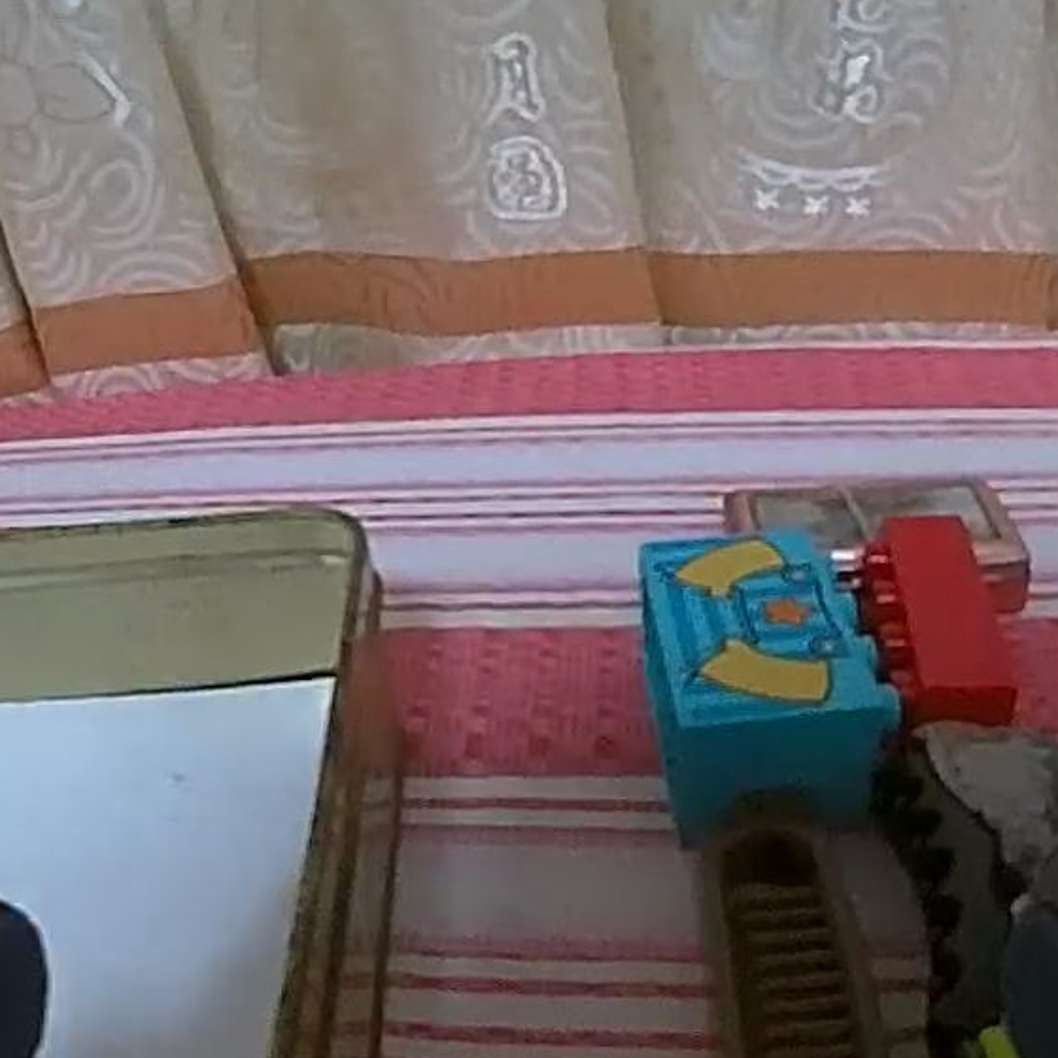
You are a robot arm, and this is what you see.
[request] With the gripper fingers opening to 9 centimeters, is the blue block at (767, 698) too wide to fit between them?
(a) Yes (b) No
[reply] b
[request] State whether the blue block at (767, 698) lies to the right or left of the gold metal tray at (233, 594) as seen in the image.
(a) left (b) right
[reply] b
